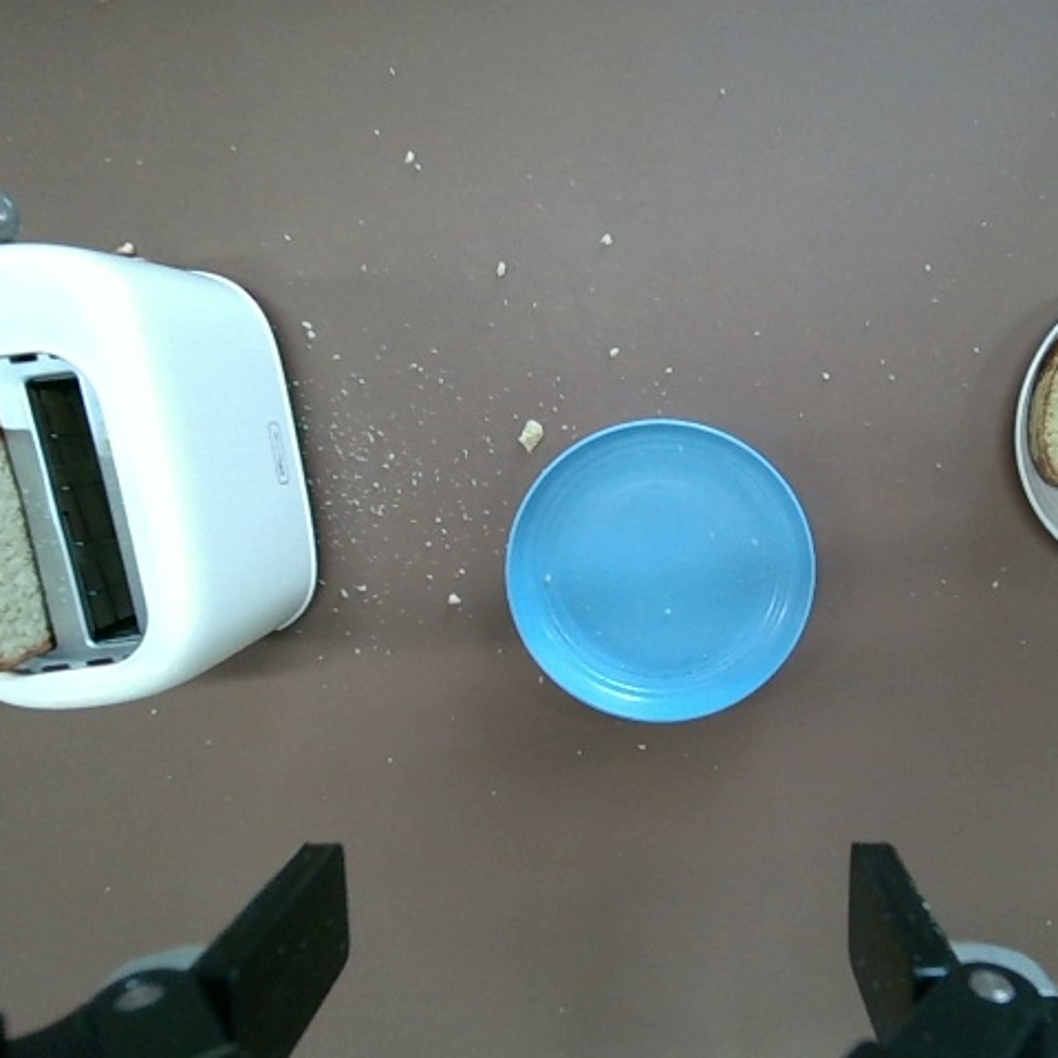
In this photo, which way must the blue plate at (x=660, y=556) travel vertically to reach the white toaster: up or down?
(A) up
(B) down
(A)
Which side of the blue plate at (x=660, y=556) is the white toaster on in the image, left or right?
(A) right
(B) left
(B)
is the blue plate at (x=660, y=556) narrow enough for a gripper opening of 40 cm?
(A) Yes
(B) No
(A)
